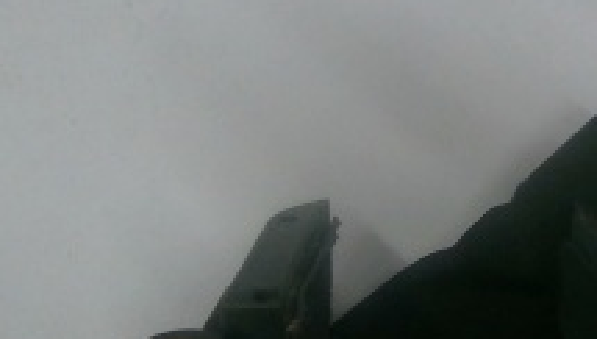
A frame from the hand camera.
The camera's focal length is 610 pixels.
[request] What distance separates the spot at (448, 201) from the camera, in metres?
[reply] 0.111 metres.
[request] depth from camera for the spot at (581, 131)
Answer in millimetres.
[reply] 103 millimetres.
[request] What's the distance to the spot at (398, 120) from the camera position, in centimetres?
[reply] 12.3 centimetres.
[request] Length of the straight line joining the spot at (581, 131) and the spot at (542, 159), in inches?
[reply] 0.4 inches.
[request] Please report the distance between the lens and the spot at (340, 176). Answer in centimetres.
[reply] 11.8 centimetres.
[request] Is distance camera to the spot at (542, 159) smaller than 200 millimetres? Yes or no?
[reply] Yes.
